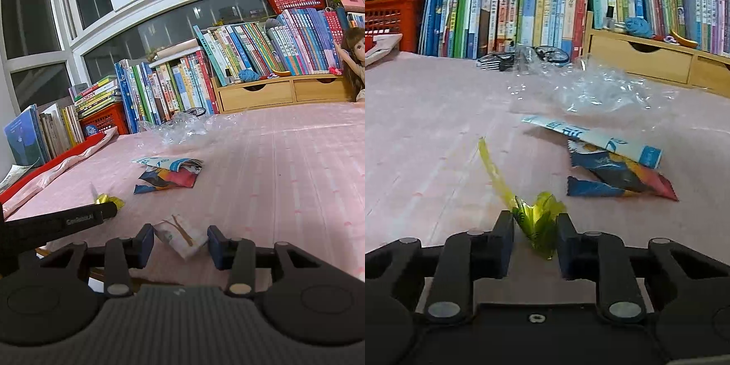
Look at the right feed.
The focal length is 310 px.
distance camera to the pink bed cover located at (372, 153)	22.2cm
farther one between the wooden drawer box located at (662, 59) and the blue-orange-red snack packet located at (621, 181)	The wooden drawer box
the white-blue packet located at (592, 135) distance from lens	24.3cm
